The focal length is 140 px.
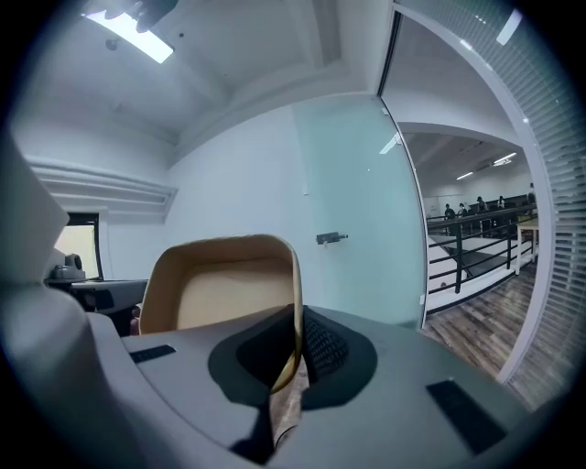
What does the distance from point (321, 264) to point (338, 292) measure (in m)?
0.298

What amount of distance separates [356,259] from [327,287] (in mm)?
350

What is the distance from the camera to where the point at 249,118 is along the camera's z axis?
5.169 ft

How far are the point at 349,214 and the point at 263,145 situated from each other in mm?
1232

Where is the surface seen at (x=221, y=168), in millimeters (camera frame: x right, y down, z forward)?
(-953, -871, 1567)

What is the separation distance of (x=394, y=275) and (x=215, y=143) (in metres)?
2.662

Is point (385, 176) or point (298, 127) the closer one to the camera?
point (385, 176)

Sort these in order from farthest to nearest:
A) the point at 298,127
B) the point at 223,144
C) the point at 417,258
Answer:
the point at 223,144 → the point at 298,127 → the point at 417,258

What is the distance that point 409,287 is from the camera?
1011 mm

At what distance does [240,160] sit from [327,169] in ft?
3.441

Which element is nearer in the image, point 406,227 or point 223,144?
point 406,227

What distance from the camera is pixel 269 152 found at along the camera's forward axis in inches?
55.06

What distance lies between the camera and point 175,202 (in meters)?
1.827

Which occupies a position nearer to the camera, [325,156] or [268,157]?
[325,156]

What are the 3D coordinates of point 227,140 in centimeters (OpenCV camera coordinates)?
(-90.9, -128.1, 155.1)

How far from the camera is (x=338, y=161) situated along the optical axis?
45.18 inches

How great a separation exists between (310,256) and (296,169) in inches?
35.23

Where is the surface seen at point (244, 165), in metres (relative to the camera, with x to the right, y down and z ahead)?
(-0.600, -0.827, 1.480)

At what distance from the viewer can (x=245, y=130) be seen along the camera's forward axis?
148.0 cm

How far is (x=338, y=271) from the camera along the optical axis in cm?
115.0

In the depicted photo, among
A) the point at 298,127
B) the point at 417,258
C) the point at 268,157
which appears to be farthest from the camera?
the point at 268,157

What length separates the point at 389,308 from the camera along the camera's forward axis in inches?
41.38

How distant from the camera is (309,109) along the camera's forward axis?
3.942 feet
